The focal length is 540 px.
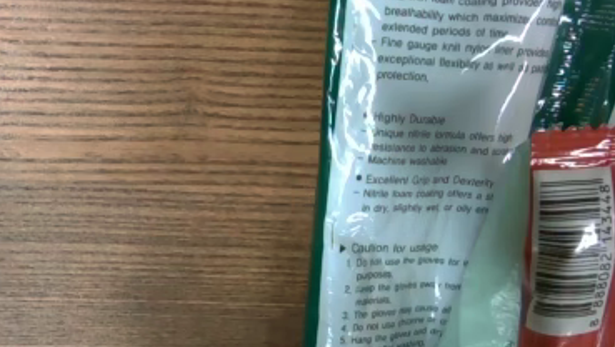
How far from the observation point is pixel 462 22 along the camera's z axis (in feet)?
0.443

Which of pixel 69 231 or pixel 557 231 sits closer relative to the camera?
pixel 557 231

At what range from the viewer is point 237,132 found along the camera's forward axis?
0.145 m

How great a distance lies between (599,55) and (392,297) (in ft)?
0.253

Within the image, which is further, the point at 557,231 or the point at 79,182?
the point at 79,182

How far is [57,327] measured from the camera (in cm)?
14.6

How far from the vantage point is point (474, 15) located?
0.444ft

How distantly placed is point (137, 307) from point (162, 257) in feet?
0.056

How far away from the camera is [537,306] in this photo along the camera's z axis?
11.1 centimetres

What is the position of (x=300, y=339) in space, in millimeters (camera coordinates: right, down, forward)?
(-2, 49, 159)

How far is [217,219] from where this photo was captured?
14.8cm

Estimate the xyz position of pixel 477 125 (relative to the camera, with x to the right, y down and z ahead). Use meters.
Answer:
(0.041, -0.011, 0.141)

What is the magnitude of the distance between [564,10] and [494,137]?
0.032 meters

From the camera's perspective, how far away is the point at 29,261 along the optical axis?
141 mm

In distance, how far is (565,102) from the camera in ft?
0.473

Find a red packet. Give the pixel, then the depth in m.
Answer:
(589, 251), 0.107 m

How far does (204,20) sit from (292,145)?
39 millimetres
